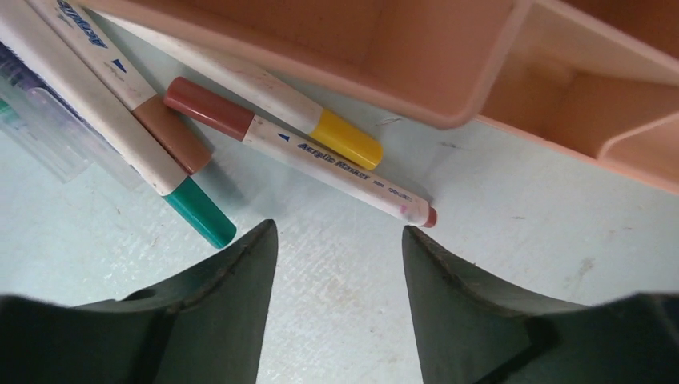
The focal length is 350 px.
Question: how far from the organizer at (x=555, y=68) are the gripper tips right now
Measure in cm. Digits only.
Answer: 11

